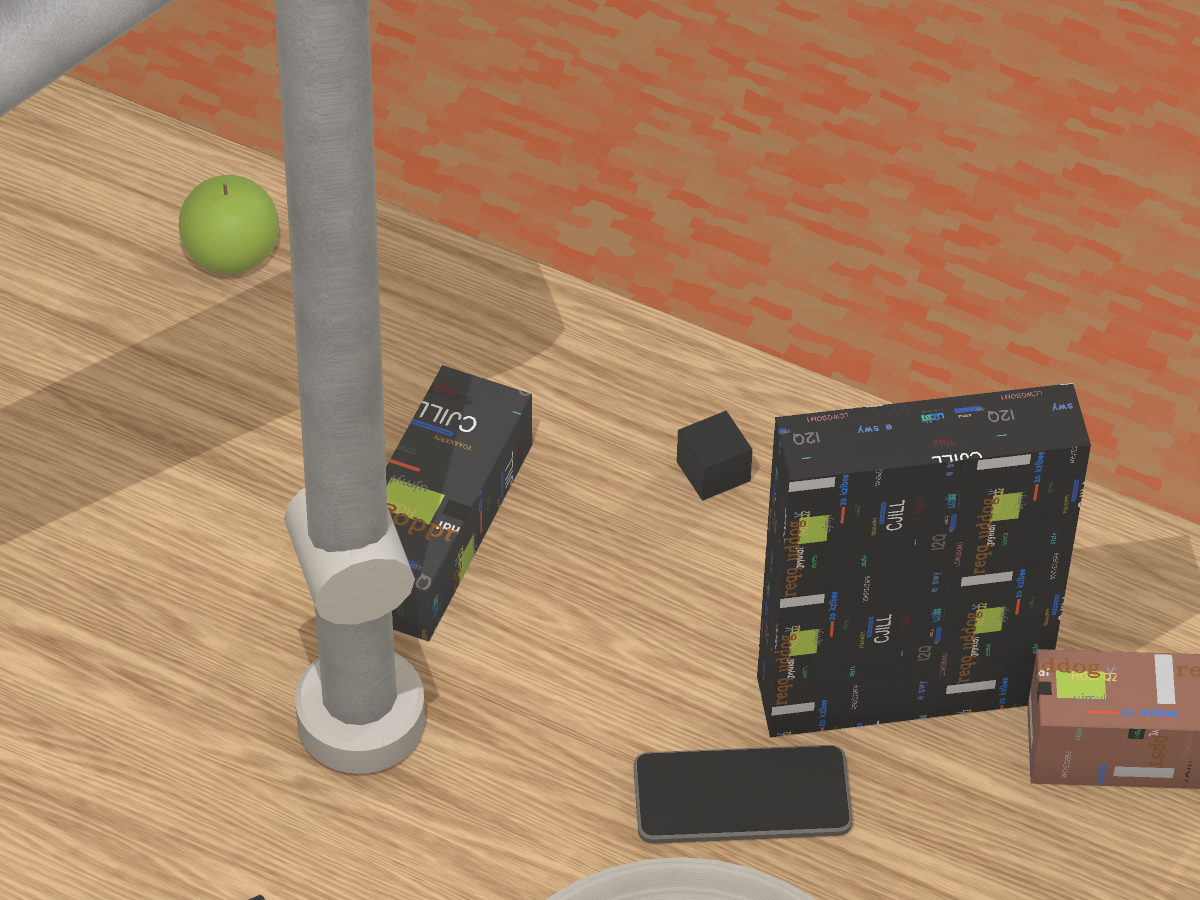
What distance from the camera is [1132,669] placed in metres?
2.58

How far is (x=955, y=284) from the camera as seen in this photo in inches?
151.36

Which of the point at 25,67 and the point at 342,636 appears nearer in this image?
the point at 25,67

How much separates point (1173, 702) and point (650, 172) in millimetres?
1474

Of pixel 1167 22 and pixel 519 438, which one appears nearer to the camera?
pixel 519 438

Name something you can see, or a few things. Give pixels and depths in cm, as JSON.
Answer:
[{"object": "phone", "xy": [742, 794], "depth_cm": 259.0}]

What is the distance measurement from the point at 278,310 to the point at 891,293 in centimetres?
111.4

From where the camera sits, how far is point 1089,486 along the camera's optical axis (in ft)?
9.05

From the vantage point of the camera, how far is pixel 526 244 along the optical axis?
3872 mm

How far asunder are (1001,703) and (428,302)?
0.53 metres

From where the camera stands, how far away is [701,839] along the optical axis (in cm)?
257.3

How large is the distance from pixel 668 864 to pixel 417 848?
0.544 feet

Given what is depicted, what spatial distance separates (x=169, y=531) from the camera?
272.8 cm

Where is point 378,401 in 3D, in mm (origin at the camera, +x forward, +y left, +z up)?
(2344, 132, 29)

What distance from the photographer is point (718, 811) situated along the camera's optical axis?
2.58 m

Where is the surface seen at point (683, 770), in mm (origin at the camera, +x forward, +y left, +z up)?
(2601, -55, -212)

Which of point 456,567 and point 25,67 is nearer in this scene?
point 25,67

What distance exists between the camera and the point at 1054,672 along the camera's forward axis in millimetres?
2576
